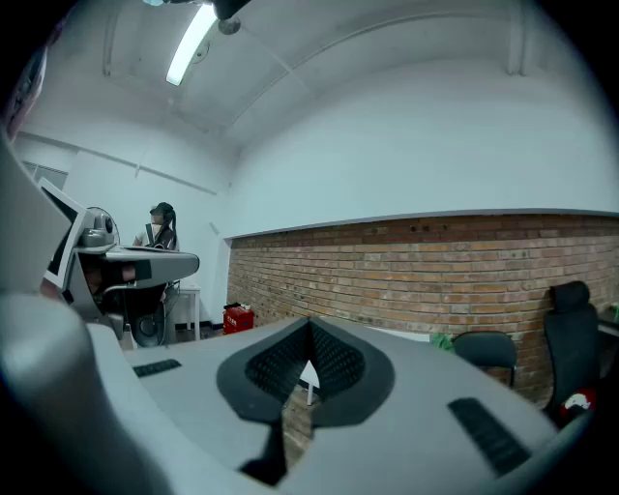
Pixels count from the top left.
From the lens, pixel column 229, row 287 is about 194cm away.
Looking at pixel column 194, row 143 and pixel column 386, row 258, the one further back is pixel column 194, row 143.
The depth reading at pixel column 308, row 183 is 113cm.
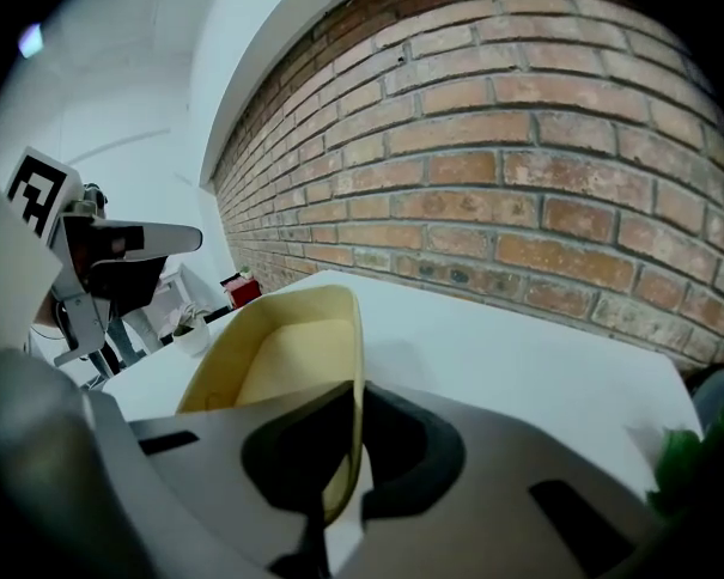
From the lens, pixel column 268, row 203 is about 64cm away.
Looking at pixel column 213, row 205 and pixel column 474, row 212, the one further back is pixel column 213, row 205.
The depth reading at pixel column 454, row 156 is 22cm.
